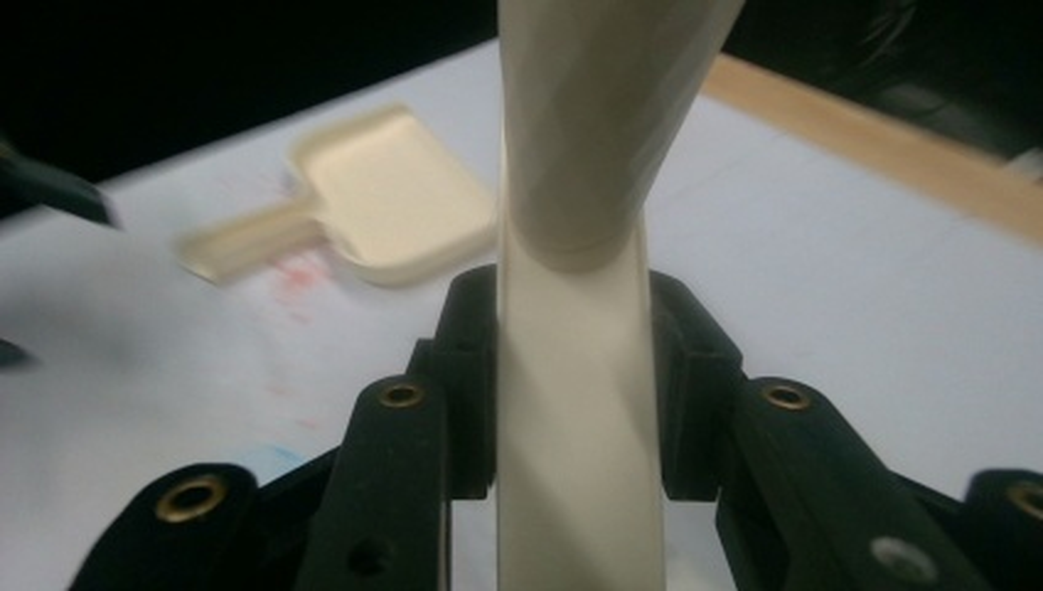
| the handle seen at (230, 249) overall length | 8 cm |
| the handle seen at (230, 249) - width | 3 cm |
